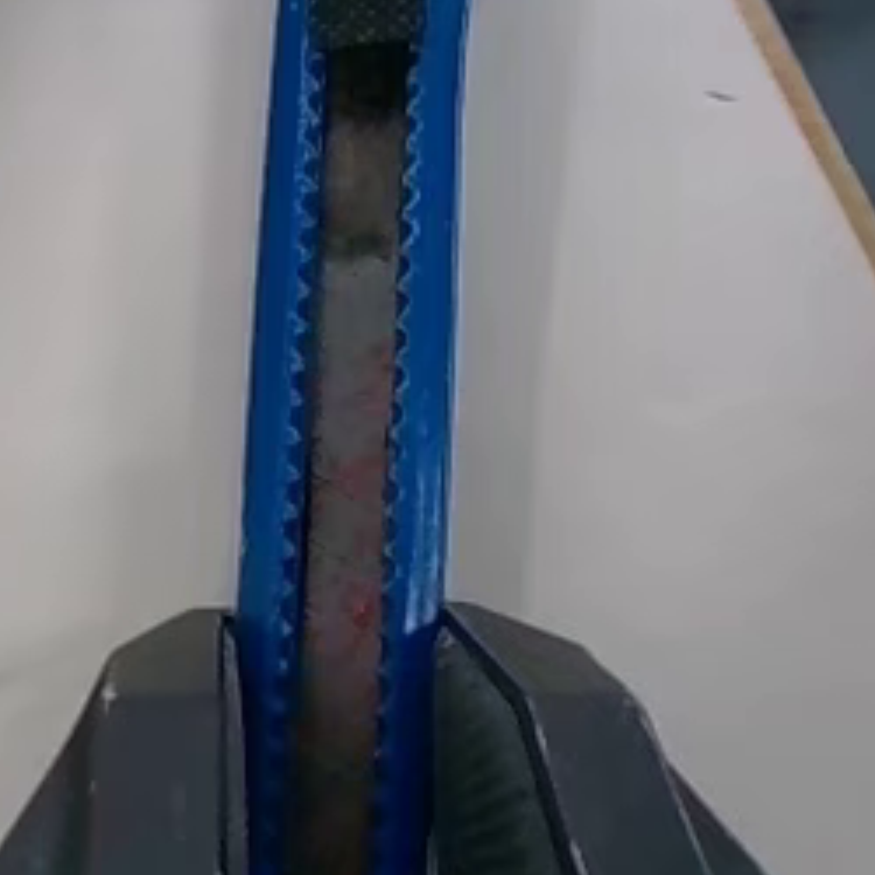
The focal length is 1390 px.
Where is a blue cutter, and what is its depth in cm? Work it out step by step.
Position in the image: (355, 421)
Endpoints: (245, 435), (448, 448)
Apparent span = √((448 - 245)² + (448 - 435)²) = 203 px
Actual span ≈ 1.4 cm
Depth = focal length × actual span / apparent span = 1390 × 1.4 / 203 = 9.6 cm
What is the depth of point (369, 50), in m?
0.105
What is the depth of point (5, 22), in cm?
11.8
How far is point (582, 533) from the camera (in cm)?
9.7
